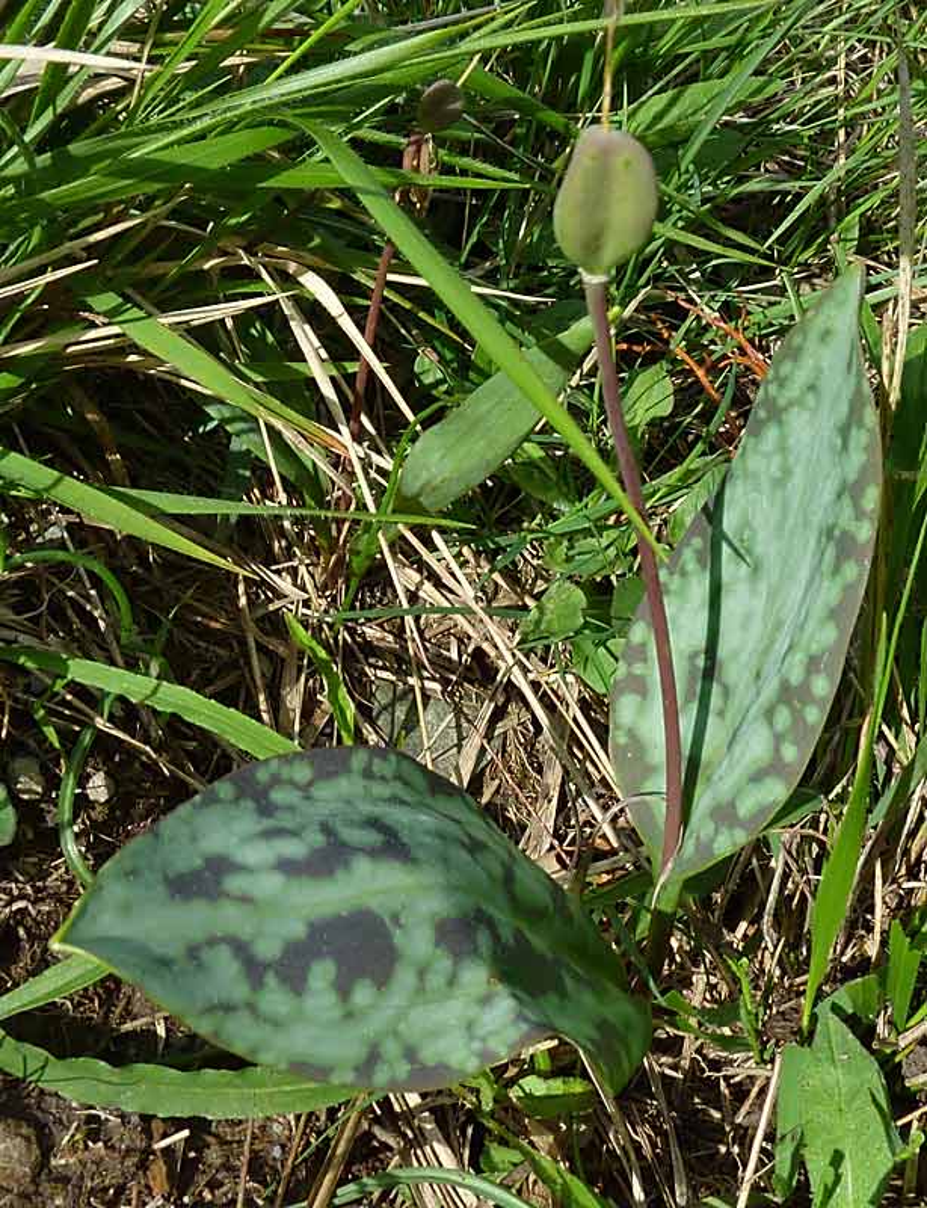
**Question:** is the leaf with purple blotch seen at [760, 600] more distant from the lens than the green seed capsule seen at [606, 201]
**Answer:** Yes

**Question:** I want to know how far the spot at pixel [770, 933] is from the camera. (Unit: centimeters) Number only.
**Answer:** 36.4

**Question:** What's the camera depth reading for the plant stalk seen at [646, 567], in centimeters? Number only.
**Answer:** 30.4

